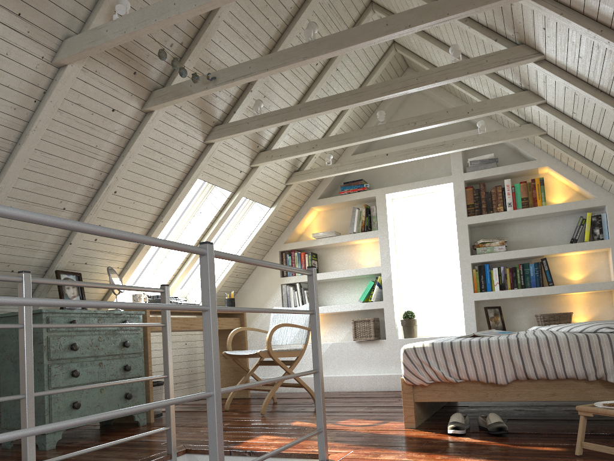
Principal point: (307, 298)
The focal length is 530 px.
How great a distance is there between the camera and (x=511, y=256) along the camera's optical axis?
4.35 m

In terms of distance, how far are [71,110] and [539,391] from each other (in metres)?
2.75

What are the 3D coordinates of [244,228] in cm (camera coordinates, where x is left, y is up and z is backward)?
(57, 65, -486)

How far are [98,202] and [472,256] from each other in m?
2.97

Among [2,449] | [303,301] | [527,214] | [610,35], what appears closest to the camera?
[610,35]

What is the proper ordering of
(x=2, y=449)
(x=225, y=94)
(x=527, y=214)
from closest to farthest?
1. (x=2, y=449)
2. (x=225, y=94)
3. (x=527, y=214)

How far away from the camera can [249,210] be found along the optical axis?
4850 millimetres

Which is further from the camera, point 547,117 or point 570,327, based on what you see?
point 547,117

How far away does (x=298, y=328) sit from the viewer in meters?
4.06

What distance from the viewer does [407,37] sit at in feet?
13.1

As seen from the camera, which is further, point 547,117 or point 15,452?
point 547,117

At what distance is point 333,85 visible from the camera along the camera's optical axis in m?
4.17

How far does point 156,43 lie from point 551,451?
2.74 m

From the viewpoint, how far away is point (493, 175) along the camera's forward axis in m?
4.43

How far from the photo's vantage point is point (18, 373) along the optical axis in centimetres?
296

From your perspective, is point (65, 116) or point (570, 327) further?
point (570, 327)

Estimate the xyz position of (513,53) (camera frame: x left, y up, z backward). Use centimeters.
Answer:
(-108, 128, -275)

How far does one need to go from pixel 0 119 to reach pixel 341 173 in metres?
2.62

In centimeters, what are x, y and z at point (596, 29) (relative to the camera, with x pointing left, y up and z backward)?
(-115, 107, -210)

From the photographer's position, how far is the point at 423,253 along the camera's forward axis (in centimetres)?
502

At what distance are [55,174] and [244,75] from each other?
1181mm

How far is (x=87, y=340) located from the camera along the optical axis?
10.3 feet

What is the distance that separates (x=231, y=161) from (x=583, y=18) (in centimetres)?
246
